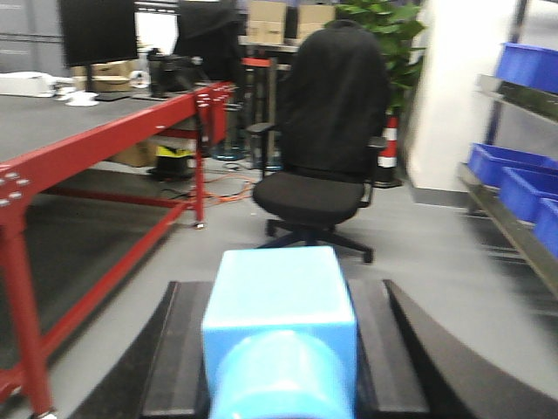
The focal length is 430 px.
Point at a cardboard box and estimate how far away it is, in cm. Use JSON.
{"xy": [262, 15], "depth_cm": 315.0}
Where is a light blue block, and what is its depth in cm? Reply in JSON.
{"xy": [280, 323], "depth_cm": 8.2}
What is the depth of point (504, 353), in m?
1.620
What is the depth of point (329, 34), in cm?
212.0
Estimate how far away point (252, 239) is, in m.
2.315
